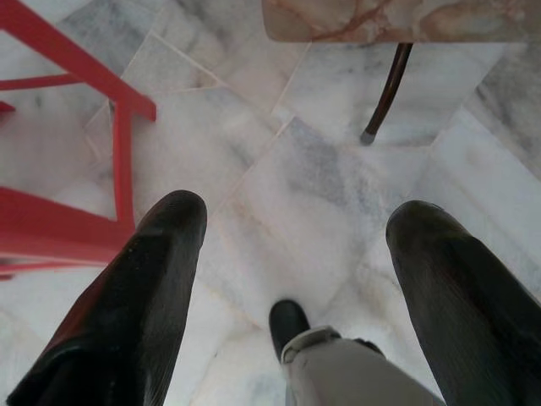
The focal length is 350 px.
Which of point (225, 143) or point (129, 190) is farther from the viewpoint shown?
point (225, 143)

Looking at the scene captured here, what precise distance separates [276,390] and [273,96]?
0.556m

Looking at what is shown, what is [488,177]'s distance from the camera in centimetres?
66.5

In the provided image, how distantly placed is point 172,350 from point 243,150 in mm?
624

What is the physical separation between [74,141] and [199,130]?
0.246 meters

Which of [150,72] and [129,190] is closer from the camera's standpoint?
[129,190]

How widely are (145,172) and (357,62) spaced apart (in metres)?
0.479

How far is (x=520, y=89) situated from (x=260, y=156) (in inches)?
21.34

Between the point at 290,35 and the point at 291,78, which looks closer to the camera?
the point at 290,35

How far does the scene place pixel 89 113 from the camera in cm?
69.3

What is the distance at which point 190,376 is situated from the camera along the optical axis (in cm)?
62.7

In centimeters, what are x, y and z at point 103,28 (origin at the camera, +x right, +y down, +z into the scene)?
(-35.0, -37.4, 72.7)

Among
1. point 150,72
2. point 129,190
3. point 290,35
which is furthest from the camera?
point 150,72

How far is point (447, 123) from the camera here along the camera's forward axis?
680 millimetres

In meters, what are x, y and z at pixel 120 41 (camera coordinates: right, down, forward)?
(-0.311, -0.343, 0.721)

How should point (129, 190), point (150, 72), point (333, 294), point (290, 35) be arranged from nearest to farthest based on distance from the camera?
point (290, 35)
point (129, 190)
point (333, 294)
point (150, 72)

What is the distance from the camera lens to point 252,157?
679mm

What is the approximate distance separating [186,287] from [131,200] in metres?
0.538

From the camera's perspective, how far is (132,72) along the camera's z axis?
710 mm

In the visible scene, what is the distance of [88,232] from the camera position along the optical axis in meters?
0.464

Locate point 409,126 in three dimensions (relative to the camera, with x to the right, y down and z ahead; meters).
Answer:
(0.278, -0.156, 0.679)

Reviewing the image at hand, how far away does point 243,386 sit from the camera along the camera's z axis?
621 millimetres

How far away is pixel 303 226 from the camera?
659mm
